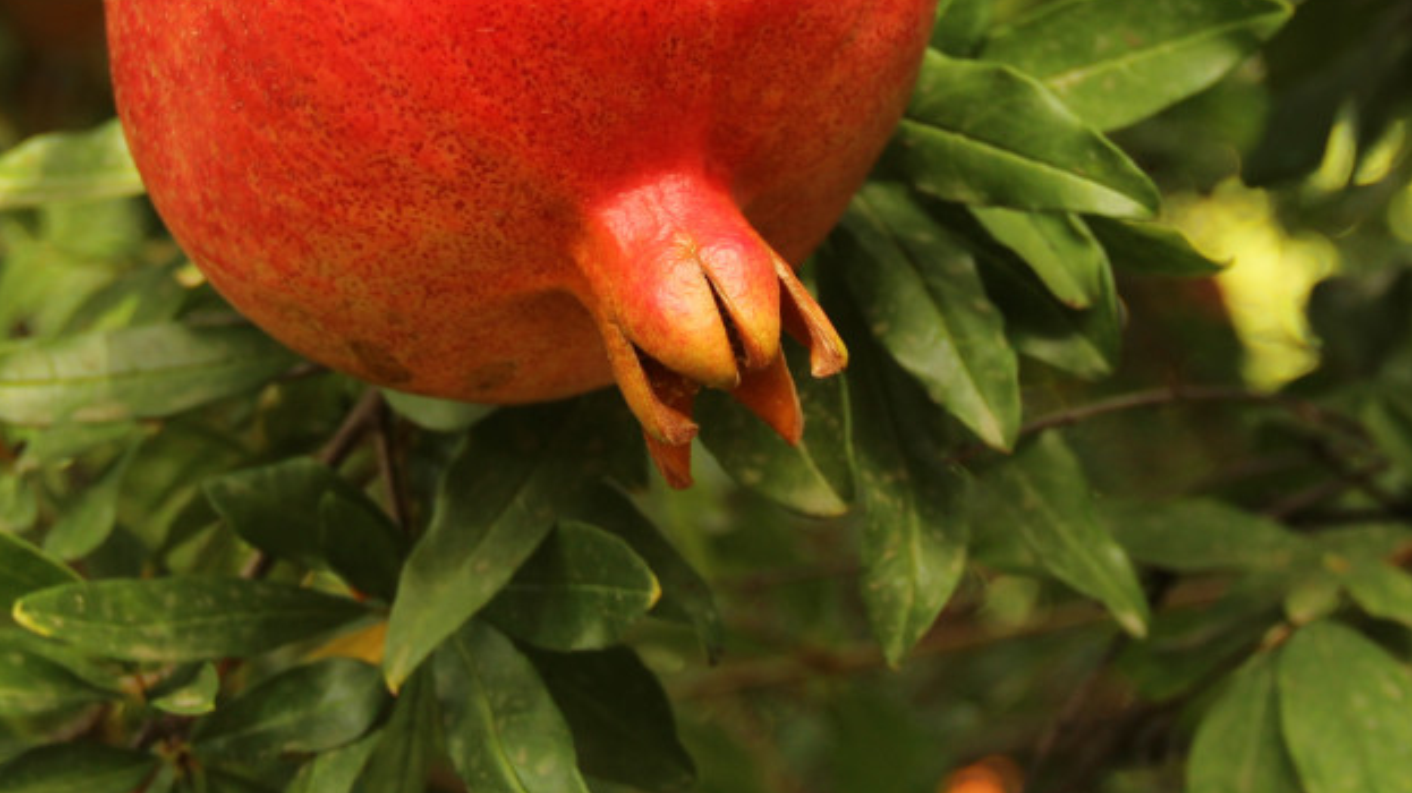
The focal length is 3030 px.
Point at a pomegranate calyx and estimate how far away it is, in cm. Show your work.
Location: (699, 311)
Edge pixels: (631, 186), (794, 445)
Size in the image = √((794 - 631)² + (445 - 186)²) = 306 px
Physical size ≈ 2.9 cm
Distance from the camera = focal length · physical size / size in the image = 3030 · 2.9 / 306 = 28.7 cm
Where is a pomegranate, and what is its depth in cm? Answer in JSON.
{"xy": [524, 1], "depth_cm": 29.2}
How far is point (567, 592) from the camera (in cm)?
33.5
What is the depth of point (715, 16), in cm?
29.4
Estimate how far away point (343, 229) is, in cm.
30.0
